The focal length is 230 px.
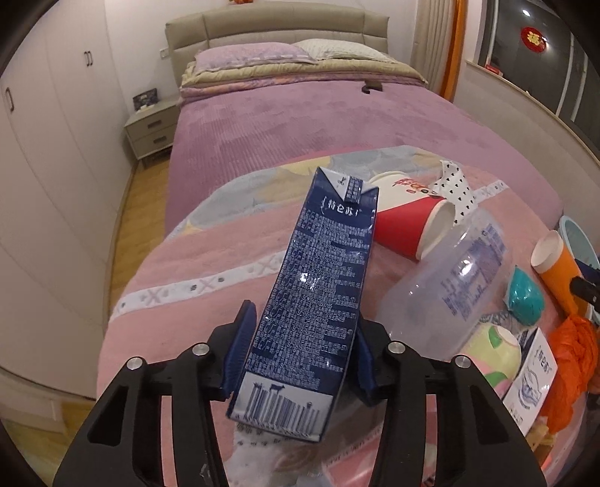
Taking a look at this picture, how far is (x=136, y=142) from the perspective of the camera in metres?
1.300

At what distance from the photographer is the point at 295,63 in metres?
1.012

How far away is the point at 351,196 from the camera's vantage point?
12.7cm

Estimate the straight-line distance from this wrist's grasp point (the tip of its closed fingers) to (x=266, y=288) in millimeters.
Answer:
34

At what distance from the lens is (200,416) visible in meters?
0.045

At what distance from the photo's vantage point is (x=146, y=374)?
57mm

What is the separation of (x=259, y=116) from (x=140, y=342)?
2.761 feet

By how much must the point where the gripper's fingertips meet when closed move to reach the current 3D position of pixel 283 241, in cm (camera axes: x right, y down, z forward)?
(-1.3, -3.9, 4.6)

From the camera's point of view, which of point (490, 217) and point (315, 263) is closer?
point (315, 263)

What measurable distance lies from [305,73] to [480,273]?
1387mm

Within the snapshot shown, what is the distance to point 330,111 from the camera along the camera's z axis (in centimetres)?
78.5

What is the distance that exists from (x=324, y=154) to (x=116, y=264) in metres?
1.304

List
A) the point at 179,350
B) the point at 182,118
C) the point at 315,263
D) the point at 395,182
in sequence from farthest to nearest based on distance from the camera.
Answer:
the point at 182,118 > the point at 395,182 > the point at 179,350 > the point at 315,263

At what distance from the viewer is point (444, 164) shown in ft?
0.621

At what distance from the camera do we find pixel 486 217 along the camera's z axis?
12.9cm

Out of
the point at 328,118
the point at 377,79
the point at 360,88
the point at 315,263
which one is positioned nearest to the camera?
the point at 315,263

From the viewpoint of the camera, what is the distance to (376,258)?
0.546 feet

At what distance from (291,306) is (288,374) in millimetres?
29

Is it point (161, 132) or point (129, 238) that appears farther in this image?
point (161, 132)

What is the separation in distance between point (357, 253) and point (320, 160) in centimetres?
16.9

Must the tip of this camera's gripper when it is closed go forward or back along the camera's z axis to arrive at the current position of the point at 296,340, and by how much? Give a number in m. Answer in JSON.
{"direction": "back", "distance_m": 0.045}

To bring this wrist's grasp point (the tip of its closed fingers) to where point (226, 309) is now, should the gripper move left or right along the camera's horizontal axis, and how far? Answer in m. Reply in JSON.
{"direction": "left", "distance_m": 0.050}

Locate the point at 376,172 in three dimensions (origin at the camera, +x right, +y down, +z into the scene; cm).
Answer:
(8.2, -8.1, 23.2)

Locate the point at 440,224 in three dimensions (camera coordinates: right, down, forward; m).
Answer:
(0.094, -0.015, 0.134)

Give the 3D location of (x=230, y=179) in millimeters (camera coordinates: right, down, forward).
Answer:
(-171, -167, 529)

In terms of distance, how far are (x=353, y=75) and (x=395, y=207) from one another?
1.446 m

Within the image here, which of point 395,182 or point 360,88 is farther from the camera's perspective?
point 360,88
